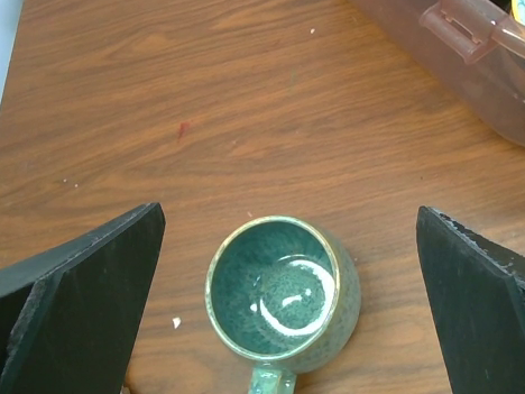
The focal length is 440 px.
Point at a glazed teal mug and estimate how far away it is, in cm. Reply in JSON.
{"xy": [281, 283], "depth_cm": 35.6}
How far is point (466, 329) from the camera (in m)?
0.103
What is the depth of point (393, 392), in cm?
31.5
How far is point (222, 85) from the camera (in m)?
0.474
